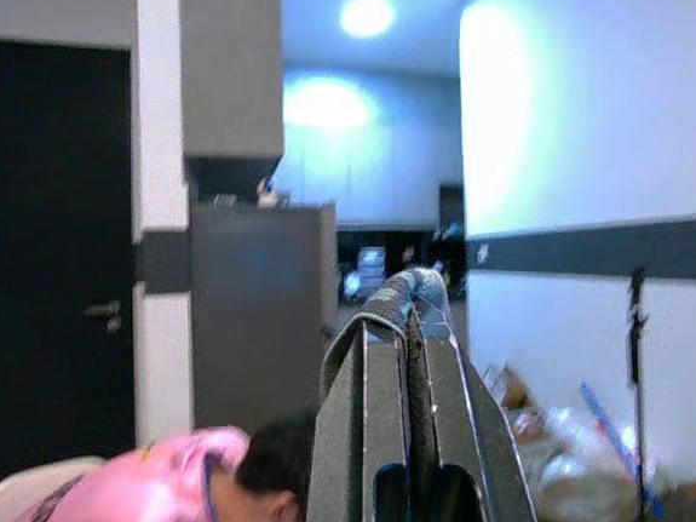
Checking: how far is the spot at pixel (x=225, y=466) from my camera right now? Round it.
0.85m
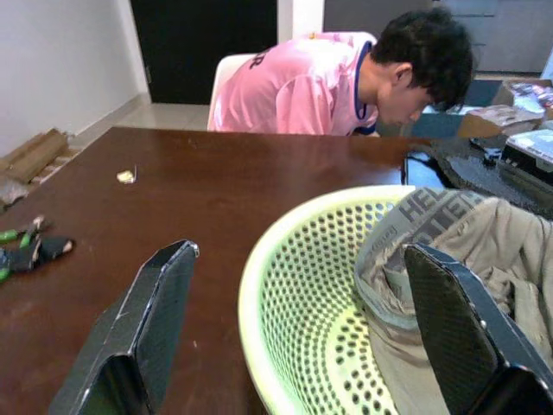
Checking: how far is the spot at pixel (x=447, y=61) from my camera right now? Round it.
0.74m
